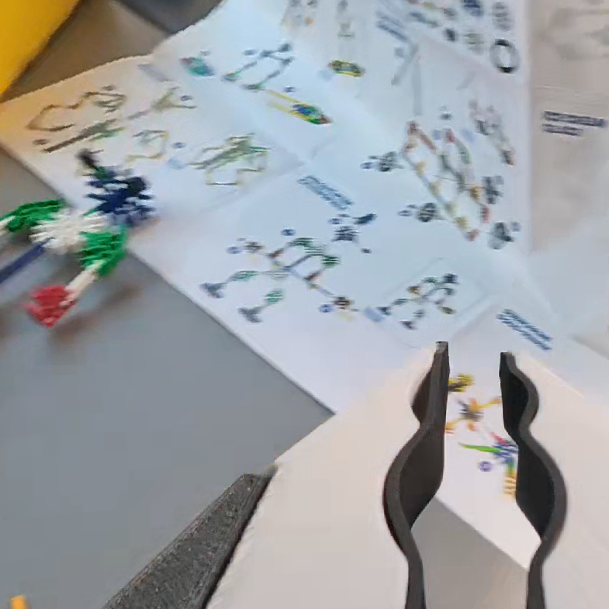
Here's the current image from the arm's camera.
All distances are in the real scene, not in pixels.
| the point at <238, 158> to the point at <607, 441> dist | 0.447 m |
| depth diff the point at <602, 324> - the point at <607, 441> | 0.260 m |
| the point at <451, 103> observed depth | 0.428 m |
| range to the point at <238, 158> | 0.514 m |
